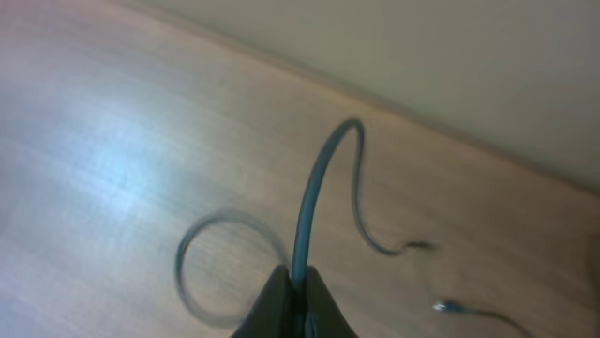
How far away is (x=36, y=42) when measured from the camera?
0.414m

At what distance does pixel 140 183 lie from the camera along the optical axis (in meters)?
0.351

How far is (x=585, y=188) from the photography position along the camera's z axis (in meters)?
0.364

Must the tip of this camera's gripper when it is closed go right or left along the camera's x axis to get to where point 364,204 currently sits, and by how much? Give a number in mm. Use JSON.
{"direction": "right", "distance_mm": 78}

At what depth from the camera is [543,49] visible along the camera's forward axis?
252mm

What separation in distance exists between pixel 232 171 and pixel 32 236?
0.742ft

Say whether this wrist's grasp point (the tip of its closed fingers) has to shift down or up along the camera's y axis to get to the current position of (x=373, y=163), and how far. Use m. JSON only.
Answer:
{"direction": "up", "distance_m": 0.040}

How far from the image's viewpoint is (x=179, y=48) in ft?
1.368

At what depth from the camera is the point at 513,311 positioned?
31.6 centimetres

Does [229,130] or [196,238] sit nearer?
[196,238]

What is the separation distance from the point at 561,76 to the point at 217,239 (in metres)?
0.362

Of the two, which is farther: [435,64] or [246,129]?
[246,129]

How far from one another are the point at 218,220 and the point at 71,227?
0.529ft

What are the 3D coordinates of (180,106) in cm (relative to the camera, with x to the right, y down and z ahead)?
(-14.8, -7.8, 38.7)

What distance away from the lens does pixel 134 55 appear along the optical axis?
41.1cm

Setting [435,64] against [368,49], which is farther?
[368,49]

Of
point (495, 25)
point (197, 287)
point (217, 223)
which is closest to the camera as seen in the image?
point (495, 25)

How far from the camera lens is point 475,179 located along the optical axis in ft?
1.194

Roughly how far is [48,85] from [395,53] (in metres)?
0.435

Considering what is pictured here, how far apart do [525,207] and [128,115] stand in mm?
494

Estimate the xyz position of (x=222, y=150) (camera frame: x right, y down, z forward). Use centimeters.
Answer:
(-9.0, -2.1, 36.8)

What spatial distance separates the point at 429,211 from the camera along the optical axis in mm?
349

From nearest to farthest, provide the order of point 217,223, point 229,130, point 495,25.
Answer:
point 495,25 < point 217,223 < point 229,130

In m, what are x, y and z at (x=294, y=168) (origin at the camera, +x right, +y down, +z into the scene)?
(-0.003, 0.000, 0.363)

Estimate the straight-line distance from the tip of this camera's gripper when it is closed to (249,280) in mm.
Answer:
244

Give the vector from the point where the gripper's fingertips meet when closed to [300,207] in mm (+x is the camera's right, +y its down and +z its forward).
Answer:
(4, 9, 249)

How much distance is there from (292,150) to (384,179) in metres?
0.115
